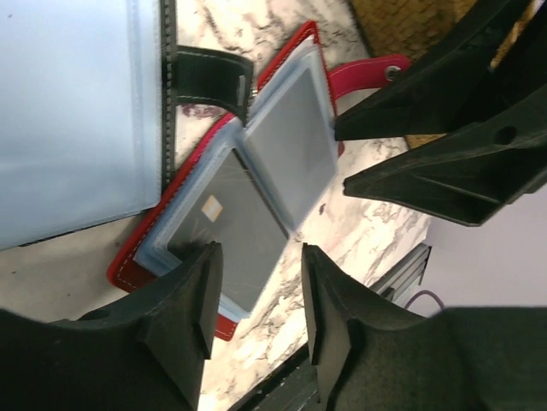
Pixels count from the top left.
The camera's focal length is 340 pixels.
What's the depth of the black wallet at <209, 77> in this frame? The depth is 4.6 inches.
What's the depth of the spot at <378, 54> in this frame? The depth is 9.4 inches.
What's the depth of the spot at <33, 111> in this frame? The depth is 3.5 inches.
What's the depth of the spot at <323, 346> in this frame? The depth is 3.5 inches.
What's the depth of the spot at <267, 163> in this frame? The depth is 6.5 inches.
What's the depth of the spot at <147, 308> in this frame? The depth is 3.0 inches.
